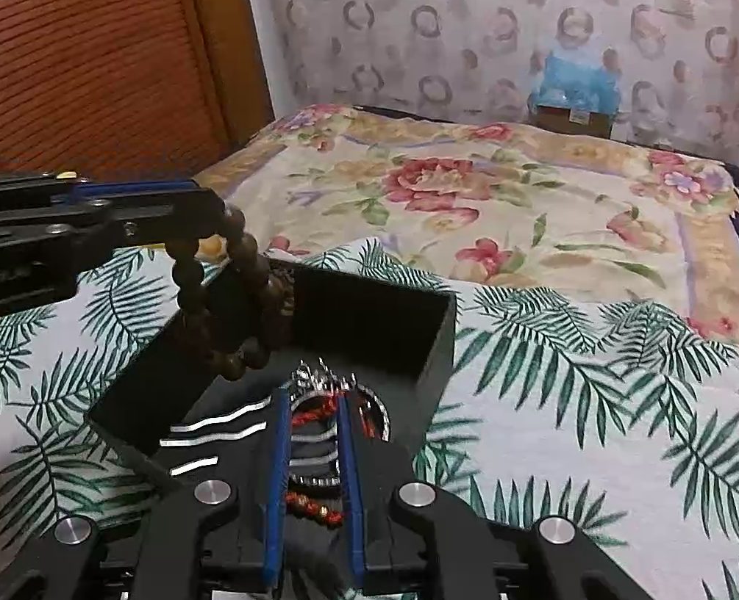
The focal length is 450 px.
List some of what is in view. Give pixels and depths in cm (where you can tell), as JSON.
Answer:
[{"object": "bed", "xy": [463, 181], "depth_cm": 101.9}, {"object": "brown wooden bead bracelet", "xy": [234, 305]}, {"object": "black box", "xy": [376, 312], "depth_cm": 22.5}, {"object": "palm-leaf cloth", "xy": [611, 388], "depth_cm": 22.0}]

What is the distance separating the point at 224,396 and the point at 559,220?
2.658ft

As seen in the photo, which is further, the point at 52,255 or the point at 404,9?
the point at 404,9

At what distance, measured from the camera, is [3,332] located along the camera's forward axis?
1.023 feet

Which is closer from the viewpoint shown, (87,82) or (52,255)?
(52,255)

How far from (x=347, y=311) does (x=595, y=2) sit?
186.6 centimetres

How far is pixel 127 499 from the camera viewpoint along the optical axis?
19.6cm

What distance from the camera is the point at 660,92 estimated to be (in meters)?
1.425

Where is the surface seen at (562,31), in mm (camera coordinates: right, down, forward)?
(819, -1071, 1489)

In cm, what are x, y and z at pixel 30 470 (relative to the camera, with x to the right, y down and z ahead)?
(-20.5, 10.8, 20.7)

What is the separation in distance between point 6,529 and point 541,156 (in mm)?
1222

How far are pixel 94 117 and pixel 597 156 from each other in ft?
4.156

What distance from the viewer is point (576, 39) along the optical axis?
1483 mm

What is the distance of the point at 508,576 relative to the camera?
6.9cm

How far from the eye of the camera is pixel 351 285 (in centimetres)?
22.4

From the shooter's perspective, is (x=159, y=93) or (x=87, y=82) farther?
(x=159, y=93)

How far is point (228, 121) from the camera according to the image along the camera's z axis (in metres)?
1.302

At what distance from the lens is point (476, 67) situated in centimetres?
174.2
